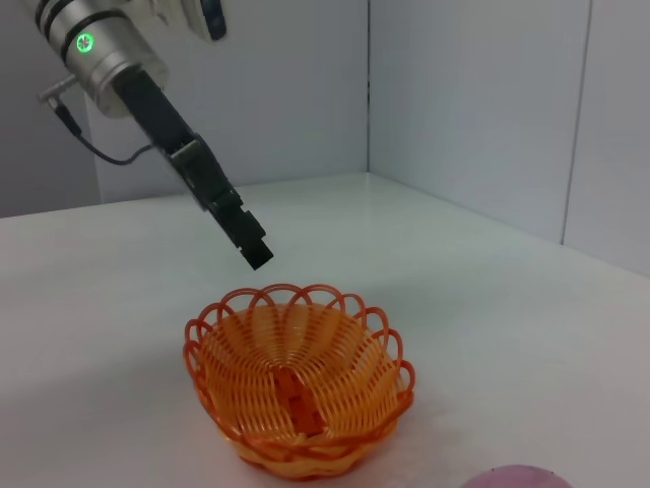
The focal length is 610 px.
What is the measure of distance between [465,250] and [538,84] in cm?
17.9

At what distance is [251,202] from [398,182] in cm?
22.0

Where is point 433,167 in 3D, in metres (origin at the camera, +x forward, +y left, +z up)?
(0.800, -0.132, 0.102)

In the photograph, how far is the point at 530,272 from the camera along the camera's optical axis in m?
0.559

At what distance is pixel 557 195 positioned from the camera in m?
0.618

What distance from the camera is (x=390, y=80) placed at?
33.62 inches

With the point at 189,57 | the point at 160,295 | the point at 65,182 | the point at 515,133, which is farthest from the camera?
the point at 65,182

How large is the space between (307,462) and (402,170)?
63.2 cm

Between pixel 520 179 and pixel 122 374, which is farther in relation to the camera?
pixel 520 179

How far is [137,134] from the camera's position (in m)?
0.813

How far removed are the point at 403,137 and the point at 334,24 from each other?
186 mm

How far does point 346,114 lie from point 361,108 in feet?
0.079

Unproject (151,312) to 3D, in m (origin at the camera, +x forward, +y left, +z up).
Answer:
(0.496, 0.144, -0.054)

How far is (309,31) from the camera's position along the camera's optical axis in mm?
853

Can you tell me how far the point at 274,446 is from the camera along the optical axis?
27.9 cm

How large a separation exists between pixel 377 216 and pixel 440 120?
148 millimetres

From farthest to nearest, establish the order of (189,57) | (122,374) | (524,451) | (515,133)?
1. (189,57)
2. (515,133)
3. (122,374)
4. (524,451)

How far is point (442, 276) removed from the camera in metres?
0.557

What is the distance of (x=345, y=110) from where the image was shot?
0.912 metres

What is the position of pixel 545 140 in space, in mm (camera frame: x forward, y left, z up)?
(619, -214, 105)

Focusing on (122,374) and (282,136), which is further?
(282,136)

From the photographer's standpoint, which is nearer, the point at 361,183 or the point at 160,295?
the point at 160,295

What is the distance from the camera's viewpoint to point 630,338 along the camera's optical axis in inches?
17.34
